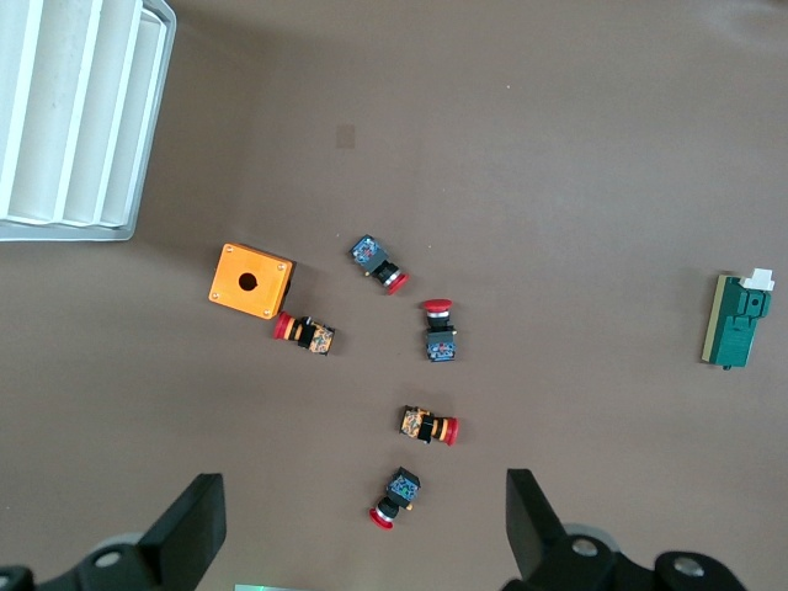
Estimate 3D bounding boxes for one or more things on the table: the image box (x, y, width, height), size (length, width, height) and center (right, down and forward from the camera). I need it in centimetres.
1. small toy figure: [273, 312, 62, 44]; [7.3, 3.7, 3.2]; [-11.3, 4.6, 61.9] cm
2. small toy figure: [422, 299, 35, 63]; [7.9, 3.7, 2.5]; [5.9, 4.5, 62.6] cm
3. small toy figure: [400, 406, 59, 40]; [7.5, 3.9, 2.5]; [4.7, 17.4, 64.1] cm
4. small toy figure: [368, 467, 53, 62]; [7.9, 4.2, 3.1]; [0.3, 27.8, 64.9] cm

